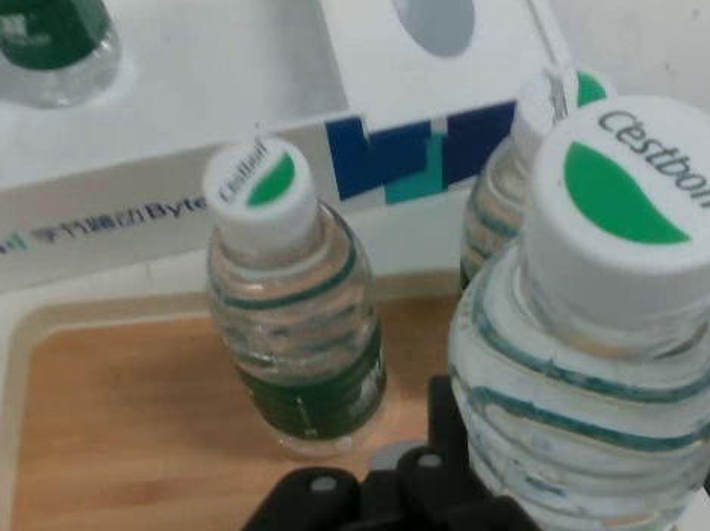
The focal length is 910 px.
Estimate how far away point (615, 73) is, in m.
0.561
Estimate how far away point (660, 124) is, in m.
0.136
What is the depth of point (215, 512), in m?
0.433
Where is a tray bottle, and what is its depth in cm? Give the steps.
Position in the image: (291, 304)
Edges: (209, 303), (372, 280)
Size in the image = √((372 - 209)² + (303 - 280)²) = 165 px
Actual size ≈ 5.9 cm
Distance from the camera = focal length · actual size / size in the image = 910 · 5.9 / 165 = 32.5 cm
